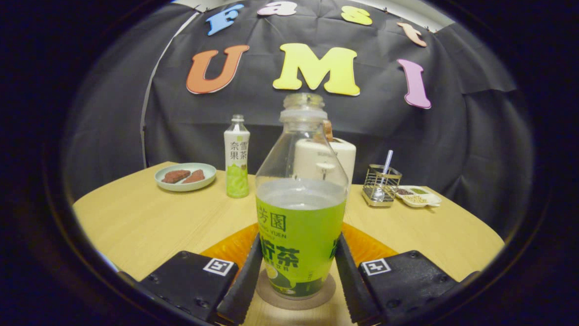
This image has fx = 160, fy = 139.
* **sensor-to-small divided dish @ (419, 197) distance (millimeters):** 347
* **sensor-to-orange mat @ (232, 244) distance (millimeters):** 100
* **sensor-to-point (363, 105) distance (millimeters):** 528
